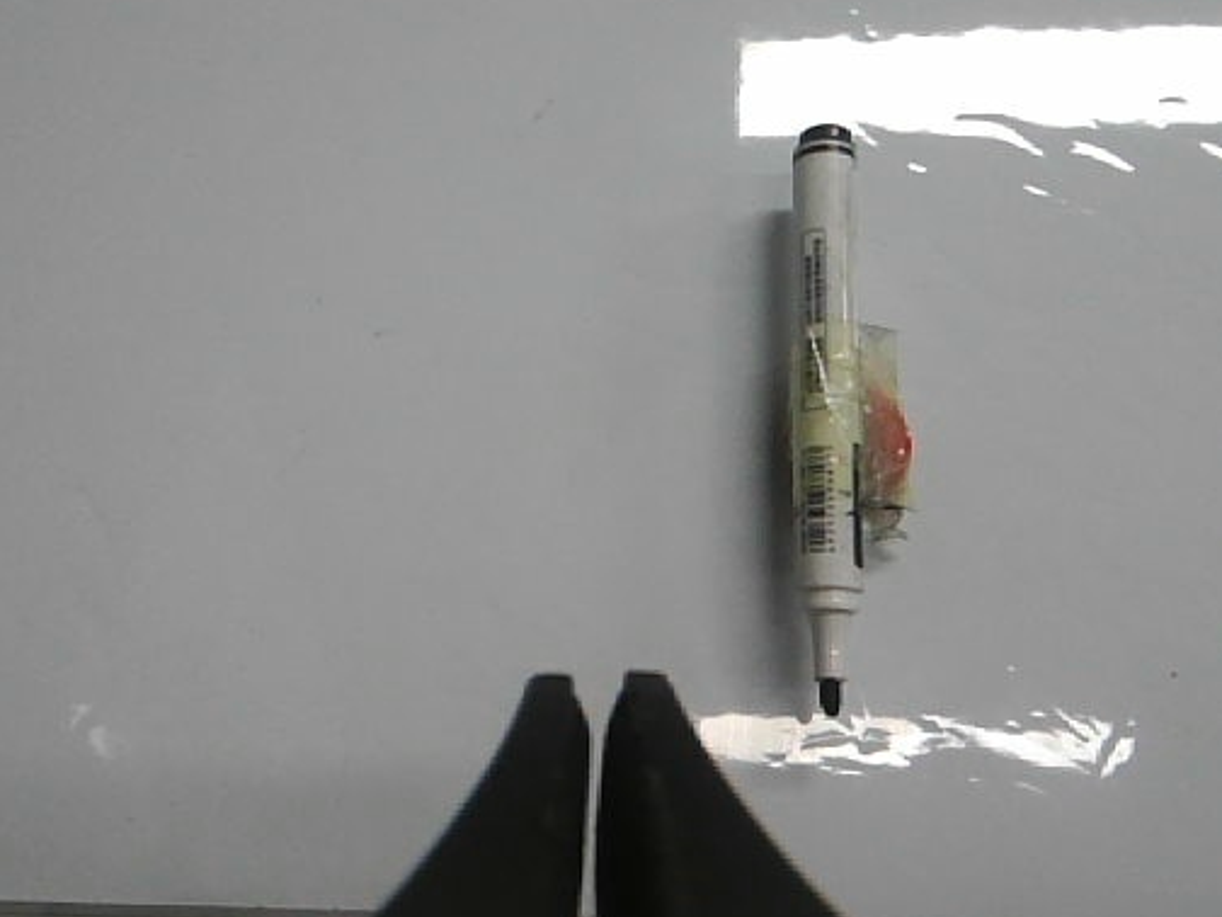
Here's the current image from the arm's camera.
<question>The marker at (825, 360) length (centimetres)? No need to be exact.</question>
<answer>14</answer>
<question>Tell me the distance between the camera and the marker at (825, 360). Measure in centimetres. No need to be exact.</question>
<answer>27</answer>
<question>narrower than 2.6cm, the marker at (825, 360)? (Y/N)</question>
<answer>Y.</answer>
